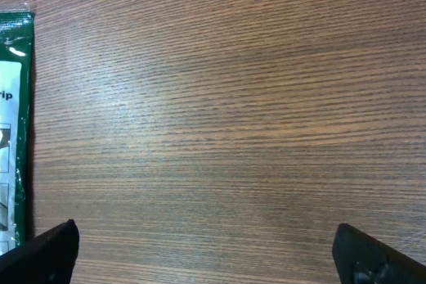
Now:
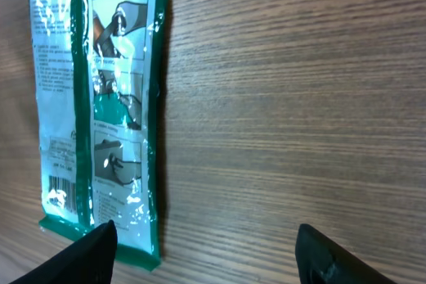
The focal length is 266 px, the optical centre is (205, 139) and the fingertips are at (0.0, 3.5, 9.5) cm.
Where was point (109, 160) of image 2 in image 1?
out of view
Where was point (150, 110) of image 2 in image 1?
[17, 212]
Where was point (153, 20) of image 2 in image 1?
[15, 142]
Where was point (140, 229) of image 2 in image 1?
out of view
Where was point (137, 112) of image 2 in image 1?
[4, 215]
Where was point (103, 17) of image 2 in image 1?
out of view
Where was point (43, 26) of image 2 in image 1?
out of view
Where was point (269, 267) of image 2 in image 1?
out of view
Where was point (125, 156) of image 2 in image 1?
out of view
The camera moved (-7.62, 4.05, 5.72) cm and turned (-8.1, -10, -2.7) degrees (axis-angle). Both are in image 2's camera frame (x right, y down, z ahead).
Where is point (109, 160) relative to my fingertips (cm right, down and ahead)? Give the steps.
In image 1: out of view, so can't triangulate
Depth by eye ≈ 20.7 cm
Right of the camera = (x - centre x) × depth / focal length = (109 - 205) × 20.7 / 266 = -7.5 cm
Down from the camera = (y - centre y) × depth / focal length = (160 - 139) × 20.7 / 266 = 1.6 cm
Offset = (right, down, depth) - fingertips = (-7.5, 1.6, 20.7) - (0.0, 3.5, 9.5) = (-7.5, -1.9, 11.2) cm
If I closed now, would that point be between the fingertips? no
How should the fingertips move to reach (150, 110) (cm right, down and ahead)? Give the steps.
In image 1: (17, 212)
Lens distortion: small
Corrected for the turn = (17, 212) rotated by (8.1, 10, 2.7) degrees = (81, 161)
Parallax in x = 81 - 150 = -69 px
Pixels from centre = 81 - 205 = -124 px
Depth = (focal length × move right - pixels from centre × move ahead) / parallax = (266 × (-7.62) - (-124) × 5.72) / (-69) = (-2026.92 - (-709.28)) / (-69) = -1317.64 / (-69) = 19.1 cm
Right of the camera = (x - centre x) × depth / focal length = (150 - 205) × 19.1 / 266 = -3.9 cm
Down from the camera = (y - centre y) × depth / focal length = (110 - 139) × 19.1 / 266 = -2.1 cm
Offset = (right, down, depth) - fingertips = (-3.9, -2.1, 19.1) - (0.0, 3.5, 9.5) = (-3.9, -5.6, 9.6) cm
If I closed now, would that point be between the fingertips? no
